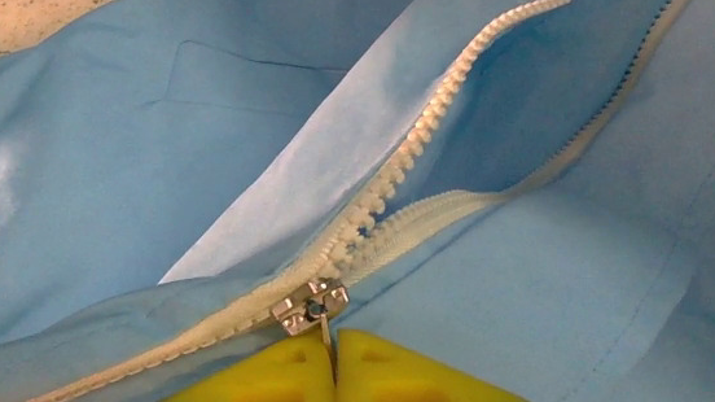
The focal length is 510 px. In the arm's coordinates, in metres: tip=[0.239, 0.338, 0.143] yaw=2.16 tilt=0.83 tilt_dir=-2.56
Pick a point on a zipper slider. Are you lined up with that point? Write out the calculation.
Zipper slider: at (310, 309)
Going straight down, the gripper lands at: (337, 363)
Offset right in the image ≈ -0.005 m
Offset up in the image ≈ 0.009 m
Image right, in the arm's axes = (cos(yaw), sin(yaw)) = (cos(2.16), sin(2.16)) = (-0.556, 0.831)
Image up, in the arm's axes = (-sin(yaw), cos(yaw)) = (-0.831, -0.556)
Move = offset right · image right + offset up · image up = -0.005 · (-0.556, 0.831) + 0.009 · (-0.831, -0.556) = (-0.005, -0.009) m
Target = tip + move = (0.239, 0.338) + (-0.005, -0.009) = (0.234, 0.329) m
Length of the move = √((-0.005)² + (-0.009)²) = 0.010 m
Lined up (within 0.02 m)? 0.010 < 0.02, so yes
